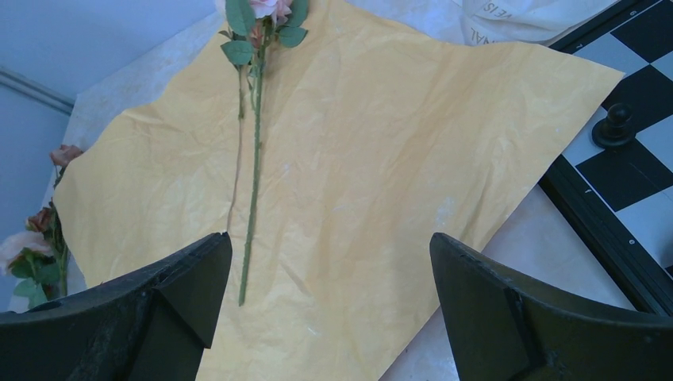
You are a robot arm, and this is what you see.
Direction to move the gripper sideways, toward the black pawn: right.
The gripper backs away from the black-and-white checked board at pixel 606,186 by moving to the left.
